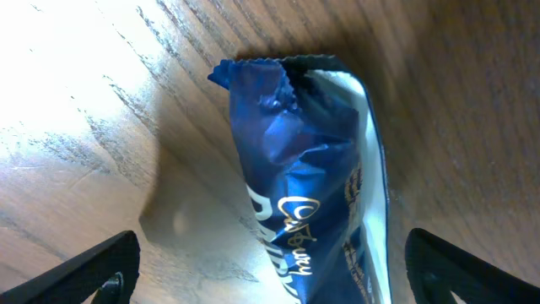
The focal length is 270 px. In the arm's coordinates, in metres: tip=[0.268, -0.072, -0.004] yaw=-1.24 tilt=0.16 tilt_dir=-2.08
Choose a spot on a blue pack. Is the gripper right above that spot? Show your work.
Blue pack: at (305, 126)
Spot straight below the gripper: (264, 228)
Gap right in the image ~ 0.006 m
Gap up in the image ~ 0.056 m
Image right, in the arm's axes = (cos(yaw), sin(yaw)) = (cos(-1.24), sin(-1.24)) = (0.325, -0.946)
Image up, in the arm's axes = (-sin(yaw), cos(yaw)) = (0.946, 0.325)
Move = gap right * image right + gap up * image up = 0.006 * (0.325, -0.946) + 0.056 * (0.946, 0.325) = (0.055, 0.013) m
Target = tip + move = (0.268, -0.072) + (0.055, 0.013) = (0.323, -0.059) m
Length of the move = sqrt(0.055**2 + 0.013**2) = 0.057 m
Lined up (within 0.02 m)? 0.057 >= 0.02, so no
